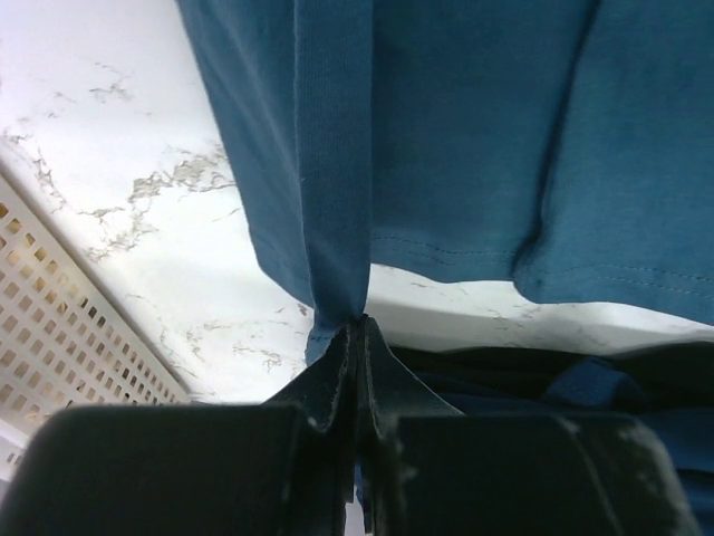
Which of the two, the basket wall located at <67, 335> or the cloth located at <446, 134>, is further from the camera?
Of the basket wall located at <67, 335> and the cloth located at <446, 134>, the one sitting further away is the basket wall.

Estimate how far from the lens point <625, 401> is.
Point <625, 401> lies at roughly 18 cm from the camera.

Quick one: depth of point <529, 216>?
The z-distance from the camera to point <529, 216> is 16 cm.

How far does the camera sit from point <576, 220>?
Looking through the camera, point <576, 220> is about 15 cm away.

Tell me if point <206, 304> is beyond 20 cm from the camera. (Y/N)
Y

